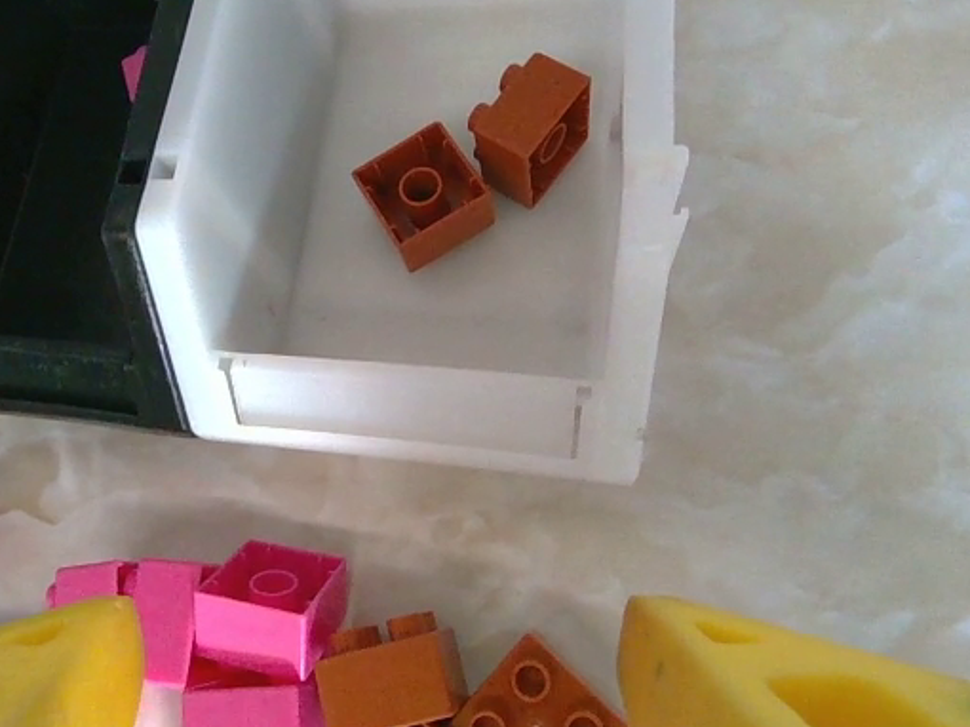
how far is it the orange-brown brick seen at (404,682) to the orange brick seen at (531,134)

approx. 0.149 m

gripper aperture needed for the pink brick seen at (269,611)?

approx. 0.041 m

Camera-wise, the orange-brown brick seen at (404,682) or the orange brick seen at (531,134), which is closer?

the orange-brown brick

